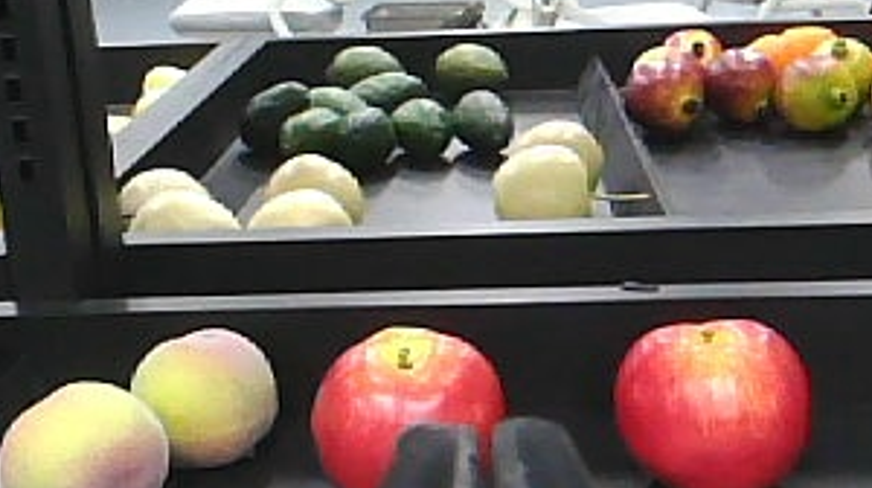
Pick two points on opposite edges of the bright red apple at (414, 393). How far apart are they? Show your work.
Physical span ~ 9.5 cm
Endpoints: (318, 447), (483, 355)
Span in pixels = sqrt((483 - 318)**2 + (447 - 355)**2) = 189 px
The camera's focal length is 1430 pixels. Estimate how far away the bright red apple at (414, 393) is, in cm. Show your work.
Distance from the camera = focal length * physical span / span in pixels = 1430 * 9.5 / 189 = 71.9 cm
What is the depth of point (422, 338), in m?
0.750
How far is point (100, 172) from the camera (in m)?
0.919
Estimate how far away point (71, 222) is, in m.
0.879
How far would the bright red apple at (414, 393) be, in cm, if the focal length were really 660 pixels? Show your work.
Distance from the camera = focal length * physical span / span in pixels = 660 * 9.5 / 189 = 33.2 cm
